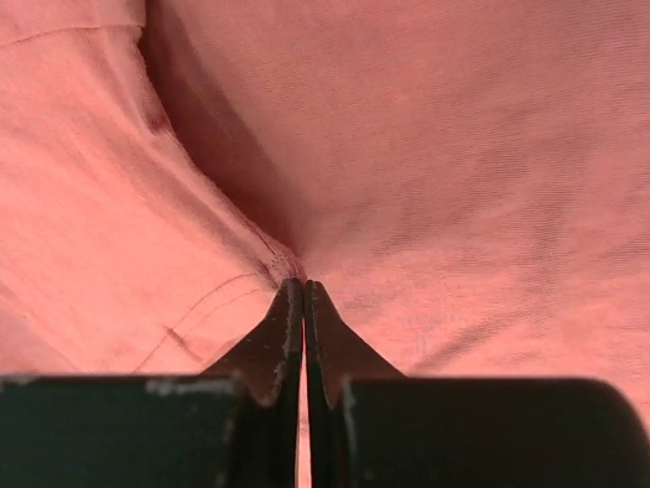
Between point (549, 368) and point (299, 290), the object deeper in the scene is point (549, 368).
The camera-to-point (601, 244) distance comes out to 13.5 centimeters.
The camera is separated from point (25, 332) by 25.7 centimeters.
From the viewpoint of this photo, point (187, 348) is 21.3 centimeters away.
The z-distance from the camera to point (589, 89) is 11.4 centimeters.
